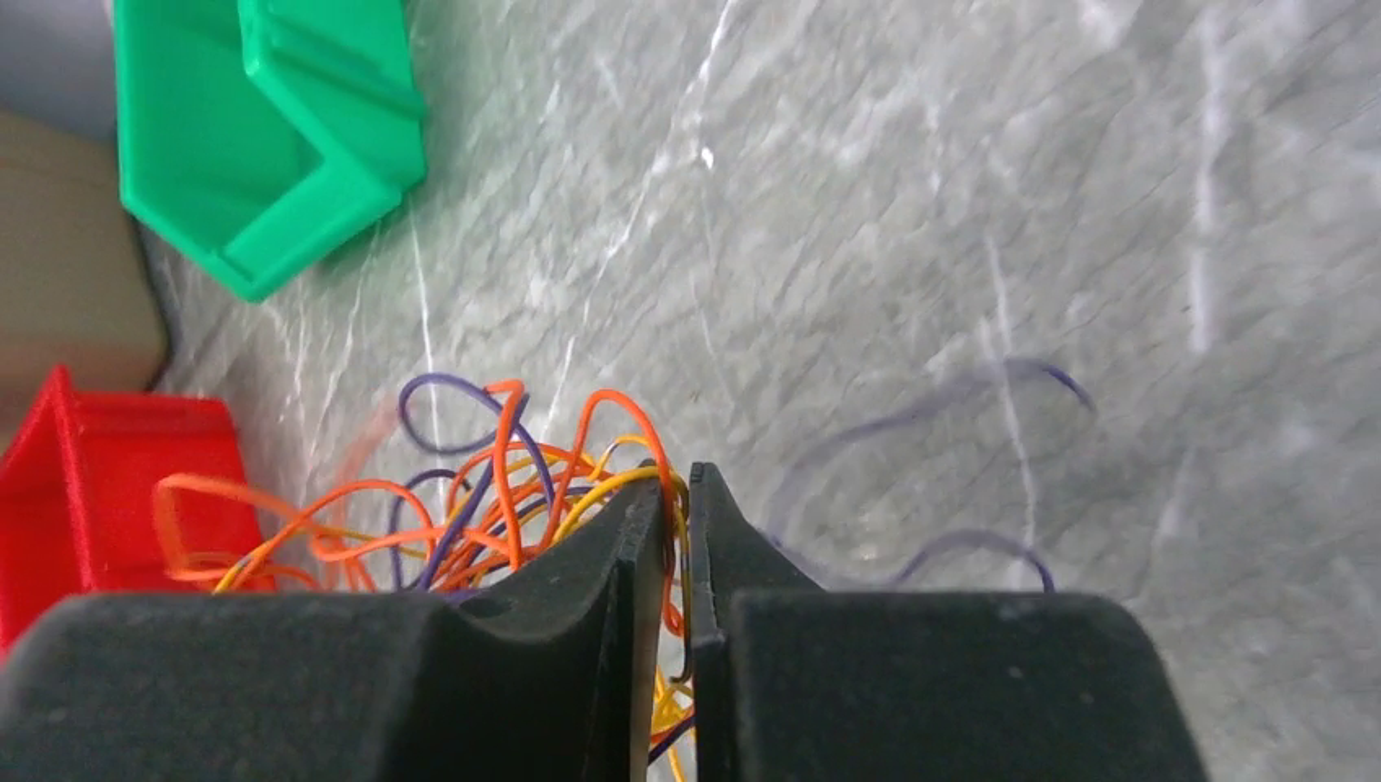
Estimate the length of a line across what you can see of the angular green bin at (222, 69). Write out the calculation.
Actual span ≈ 13.6 cm
Opposite edges: (119, 150), (422, 150)
Span in pixels = 422 - 119 = 303 px
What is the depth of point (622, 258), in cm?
25.9
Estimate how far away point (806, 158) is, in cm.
22.3
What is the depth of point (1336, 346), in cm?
15.2
